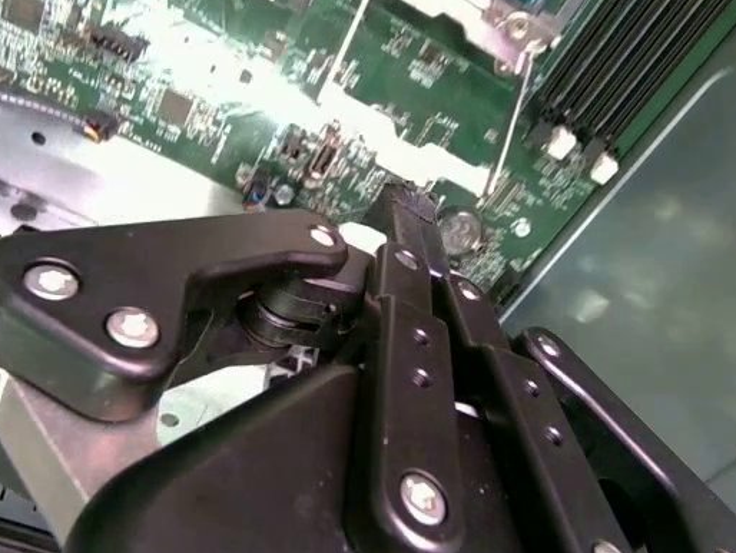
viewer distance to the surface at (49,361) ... 66 millimetres.
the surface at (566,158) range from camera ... 225 millimetres.
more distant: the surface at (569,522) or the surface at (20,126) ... The surface at (20,126).
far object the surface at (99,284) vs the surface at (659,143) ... The surface at (659,143).
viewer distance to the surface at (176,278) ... 83 millimetres.
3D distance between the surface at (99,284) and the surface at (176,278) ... 12 millimetres.
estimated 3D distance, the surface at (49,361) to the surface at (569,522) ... 66 millimetres.
